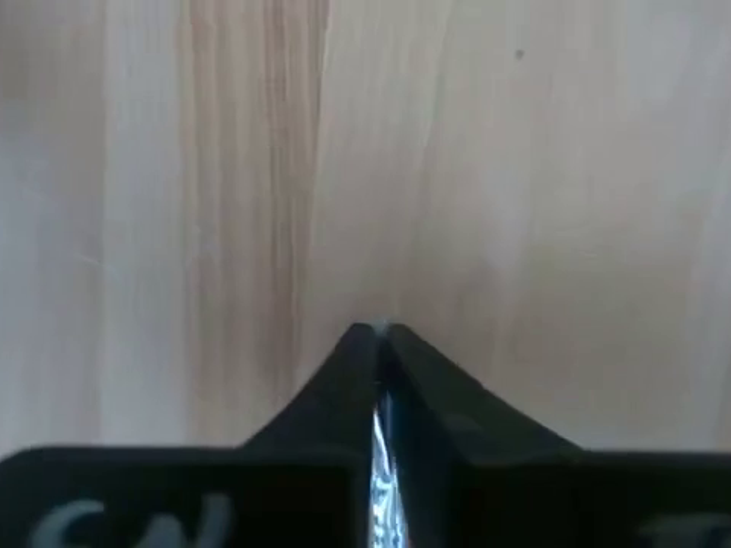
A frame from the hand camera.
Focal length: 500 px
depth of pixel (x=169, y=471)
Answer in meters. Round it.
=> 0.03 m
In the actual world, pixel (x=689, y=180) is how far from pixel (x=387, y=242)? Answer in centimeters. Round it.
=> 6 cm
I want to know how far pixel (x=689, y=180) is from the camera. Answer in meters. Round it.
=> 0.11 m
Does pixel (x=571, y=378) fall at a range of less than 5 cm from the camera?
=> no
